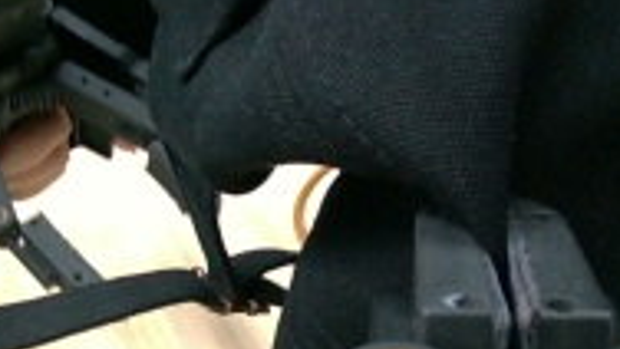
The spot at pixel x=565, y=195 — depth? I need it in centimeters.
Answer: 11.0 cm
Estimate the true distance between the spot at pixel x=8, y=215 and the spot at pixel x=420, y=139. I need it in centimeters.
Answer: 22.2 cm
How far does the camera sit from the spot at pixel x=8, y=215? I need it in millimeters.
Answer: 276 mm
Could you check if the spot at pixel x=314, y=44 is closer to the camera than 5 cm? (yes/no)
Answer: no
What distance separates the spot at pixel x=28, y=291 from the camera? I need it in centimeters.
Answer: 50.7 cm
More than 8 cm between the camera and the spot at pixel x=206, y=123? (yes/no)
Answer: yes
